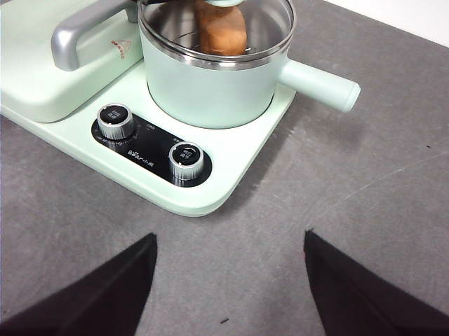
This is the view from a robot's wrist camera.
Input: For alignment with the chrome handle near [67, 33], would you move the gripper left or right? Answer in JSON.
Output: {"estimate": "left"}
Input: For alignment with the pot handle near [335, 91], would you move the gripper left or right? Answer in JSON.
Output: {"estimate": "right"}
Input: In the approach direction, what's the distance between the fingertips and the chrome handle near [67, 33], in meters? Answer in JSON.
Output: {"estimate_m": 0.221}
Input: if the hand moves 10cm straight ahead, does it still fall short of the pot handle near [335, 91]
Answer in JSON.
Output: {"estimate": true}
